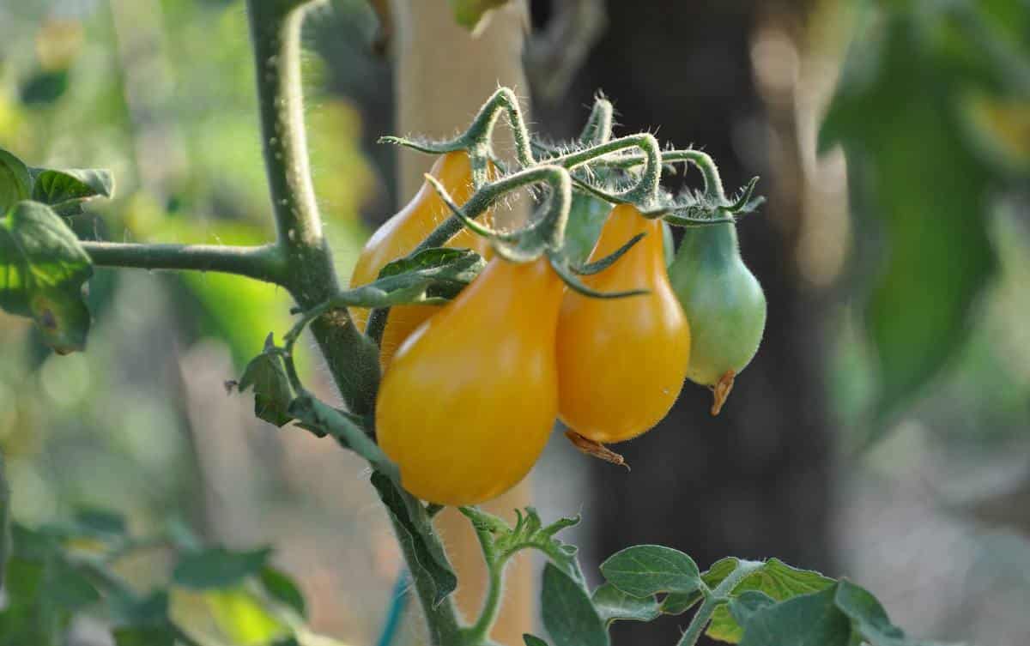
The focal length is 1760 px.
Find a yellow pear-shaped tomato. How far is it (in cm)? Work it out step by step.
Position in the image: (475, 388)
Edge pixels: (423, 499), (535, 260)
Size in pixels = √((535 − 423)² + (499 − 260)²) = 264 px
True size ≈ 4.7 cm
Depth = focal length × true size ÷ size in pixels = 1760 × 4.7 ÷ 264 = 31.3 cm
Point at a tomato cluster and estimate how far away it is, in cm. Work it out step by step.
Position in the image: (546, 346)
Edge pixels: (379, 392), (759, 290)
Size in pixels = √((759 − 379)² + (392 − 290)²) = 393 px
True size ≈ 7.3 cm
Depth = focal length × true size ÷ size in pixels = 1760 × 7.3 ÷ 393 = 32.7 cm
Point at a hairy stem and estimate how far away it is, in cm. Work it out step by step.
Position in the image: (192, 257)
Edge pixels: (86, 251), (283, 263)
Size in pixels = √((283 − 86)² + (263 − 251)²) = 197 px
True size ≈ 3.7 cm
Depth = focal length × true size ÷ size in pixels = 1760 × 3.7 ÷ 197 = 33.1 cm
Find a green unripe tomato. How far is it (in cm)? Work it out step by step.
Position in the image: (717, 303)
Edge pixels: (707, 226), (726, 393)
Size in pixels = √((726 − 707)² + (393 − 226)²) = 168 px
True size ≈ 3.3 cm
Depth = focal length × true size ÷ size in pixels = 1760 × 3.3 ÷ 168 = 34.6 cm
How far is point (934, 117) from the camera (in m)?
0.29
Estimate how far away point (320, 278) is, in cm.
34.0
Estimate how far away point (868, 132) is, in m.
0.29
